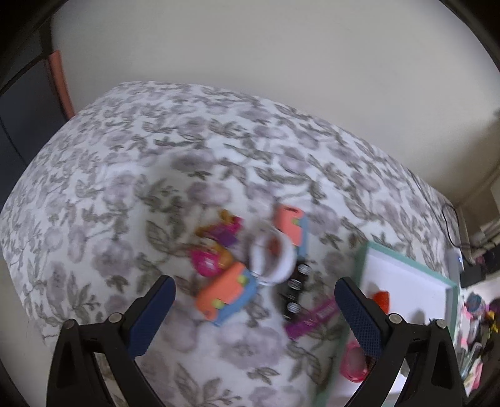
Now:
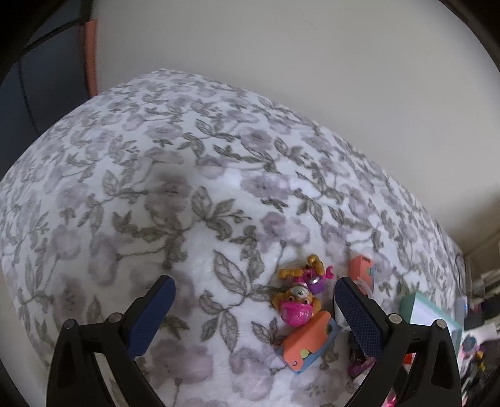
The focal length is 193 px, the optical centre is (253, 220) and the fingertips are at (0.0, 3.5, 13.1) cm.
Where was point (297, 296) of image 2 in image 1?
[202, 247]
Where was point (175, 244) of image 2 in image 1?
[120, 221]
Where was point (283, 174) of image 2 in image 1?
[210, 148]
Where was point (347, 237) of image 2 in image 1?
[276, 192]
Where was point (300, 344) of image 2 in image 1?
[212, 295]
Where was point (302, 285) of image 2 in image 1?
[209, 237]
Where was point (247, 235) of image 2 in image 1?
[173, 204]
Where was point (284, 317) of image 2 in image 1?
[195, 268]
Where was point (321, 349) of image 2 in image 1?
[240, 302]
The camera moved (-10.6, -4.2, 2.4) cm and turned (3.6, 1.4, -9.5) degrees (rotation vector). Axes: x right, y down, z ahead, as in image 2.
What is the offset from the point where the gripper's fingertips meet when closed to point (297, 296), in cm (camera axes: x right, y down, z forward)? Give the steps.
Match in image 1: (202, 247)
Lens distortion: small
Without the rotation = (202, 247) rotated by (-3.6, -1.4, 9.5) degrees = (192, 250)
Disparity in x = 192 - 297 = -105 px
Pixels from centre = 192 - 253 = -61 px
Depth = (focal length * move right - pixels from centre * move ahead) / disparity = (193 * (-10.6) - (-61) * 2.4) / (-105) = (-2045.8 - (-146.4)) / (-105) = -1899.4 / (-105) = 18.1 cm
Right of the camera ≈ 4.4 cm
Down from the camera ≈ 7.7 cm
From the fingertips = (right, down, depth) - fingertips = (4.4, 7.7, 18.1) - (0.0, 3.5, 13.1) = (4.4, 4.2, 5.0) cm
Would the fingertips close on that exact spot? no
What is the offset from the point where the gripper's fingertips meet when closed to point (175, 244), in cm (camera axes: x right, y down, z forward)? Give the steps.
Match in image 1: (120, 221)
Lens distortion: too large to triangulate
Depth by eye ≈ 19.9 cm
Right of the camera ≈ -8.6 cm
Down from the camera ≈ 2.6 cm
From the fingertips = (right, down, depth) - fingertips = (-8.6, 2.6, 19.9) - (0.0, 3.5, 13.1) = (-8.6, -0.9, 6.8) cm
Would the fingertips close on that exact spot? no
